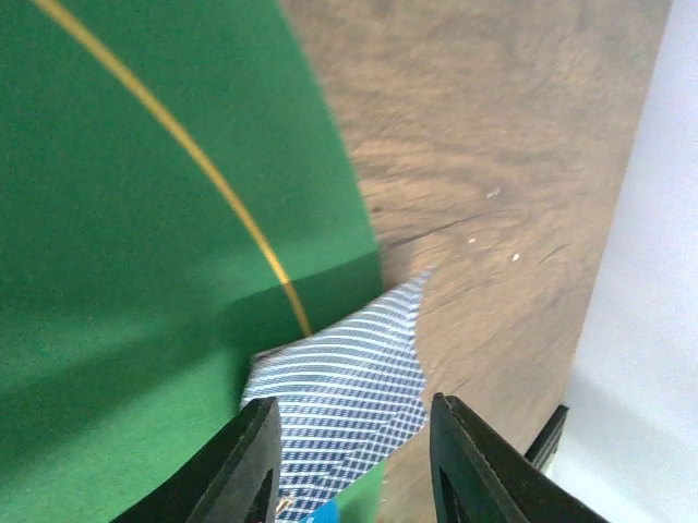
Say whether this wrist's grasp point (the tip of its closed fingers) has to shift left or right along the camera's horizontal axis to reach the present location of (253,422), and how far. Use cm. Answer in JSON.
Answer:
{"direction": "left", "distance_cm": 1.9}

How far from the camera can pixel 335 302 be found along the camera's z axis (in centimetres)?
13.8

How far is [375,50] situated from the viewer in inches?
4.87

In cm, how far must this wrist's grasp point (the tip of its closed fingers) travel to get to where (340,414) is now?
4.8

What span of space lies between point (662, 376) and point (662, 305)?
0.089m

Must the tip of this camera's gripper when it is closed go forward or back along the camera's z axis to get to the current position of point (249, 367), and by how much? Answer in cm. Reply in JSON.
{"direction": "forward", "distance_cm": 2.2}

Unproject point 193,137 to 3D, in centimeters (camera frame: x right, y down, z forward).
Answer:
(-3.3, -2.6, 8.8)

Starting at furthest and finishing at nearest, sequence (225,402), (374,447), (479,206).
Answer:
(479,206), (374,447), (225,402)

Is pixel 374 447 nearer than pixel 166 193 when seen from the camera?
No

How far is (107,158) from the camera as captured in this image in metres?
0.077

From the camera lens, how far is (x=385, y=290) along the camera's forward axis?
0.534ft

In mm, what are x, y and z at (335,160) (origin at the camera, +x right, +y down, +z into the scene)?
(-5, -29, 121)

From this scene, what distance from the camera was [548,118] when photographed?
242mm

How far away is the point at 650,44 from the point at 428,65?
364mm

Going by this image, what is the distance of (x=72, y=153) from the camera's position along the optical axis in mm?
72

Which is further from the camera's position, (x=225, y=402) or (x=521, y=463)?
(x=225, y=402)

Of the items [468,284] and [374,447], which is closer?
[374,447]

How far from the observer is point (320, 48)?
0.355 ft

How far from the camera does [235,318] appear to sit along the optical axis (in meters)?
0.109

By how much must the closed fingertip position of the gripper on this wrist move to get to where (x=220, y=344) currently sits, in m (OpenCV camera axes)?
(-0.034, -0.015, 0.012)

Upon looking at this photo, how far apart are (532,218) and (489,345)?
8.6 centimetres

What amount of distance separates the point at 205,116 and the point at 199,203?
18mm

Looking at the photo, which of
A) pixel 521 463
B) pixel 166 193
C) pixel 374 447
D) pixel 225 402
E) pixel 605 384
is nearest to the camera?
pixel 521 463

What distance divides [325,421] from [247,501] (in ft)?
0.218

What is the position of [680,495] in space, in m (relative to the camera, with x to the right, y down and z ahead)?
(0.408, 0.287, 0.529)

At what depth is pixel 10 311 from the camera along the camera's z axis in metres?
0.072
